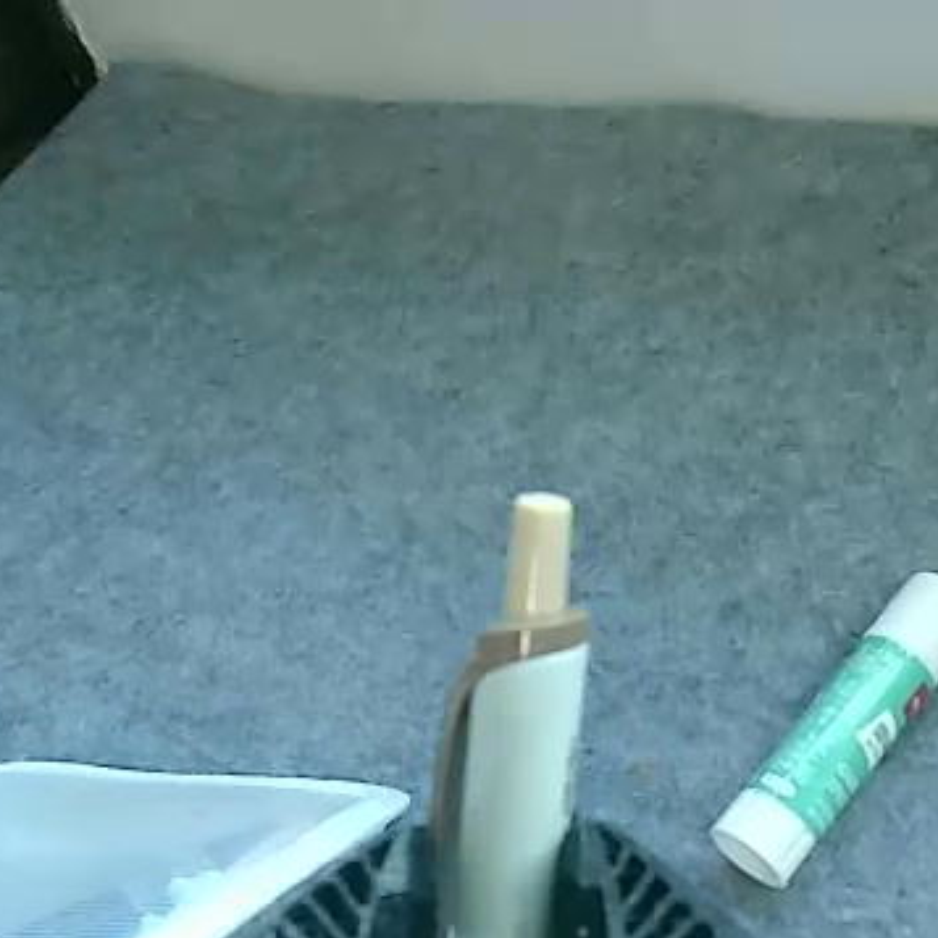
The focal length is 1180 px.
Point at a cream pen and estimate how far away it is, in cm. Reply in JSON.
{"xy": [508, 763], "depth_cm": 12.3}
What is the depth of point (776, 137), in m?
0.433
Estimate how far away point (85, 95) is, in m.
0.633
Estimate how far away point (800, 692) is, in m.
0.294
